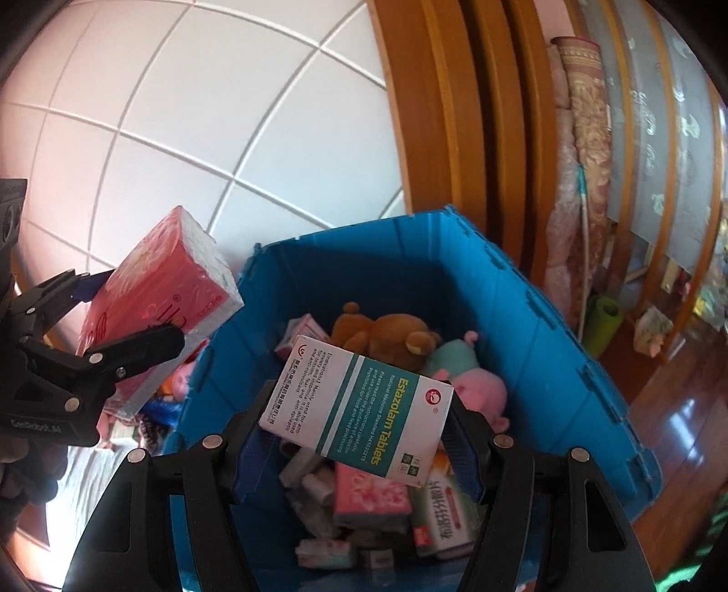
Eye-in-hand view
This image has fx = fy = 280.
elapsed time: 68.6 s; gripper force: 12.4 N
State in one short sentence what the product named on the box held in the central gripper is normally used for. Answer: Estazolam tablets are normally used to treat insomnia.
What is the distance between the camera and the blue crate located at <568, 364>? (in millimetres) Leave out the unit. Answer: 209
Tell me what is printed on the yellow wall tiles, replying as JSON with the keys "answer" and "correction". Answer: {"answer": null, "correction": "The wall tiles are white, not yellow, and they have no visible printing."}
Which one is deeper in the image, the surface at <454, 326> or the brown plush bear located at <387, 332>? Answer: surface at <454, 326>
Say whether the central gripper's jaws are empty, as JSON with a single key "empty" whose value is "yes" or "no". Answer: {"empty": "no"}
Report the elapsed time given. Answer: 68.6 s
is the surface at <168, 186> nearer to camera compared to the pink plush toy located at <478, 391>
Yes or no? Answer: no
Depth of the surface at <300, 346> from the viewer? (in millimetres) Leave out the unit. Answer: 96
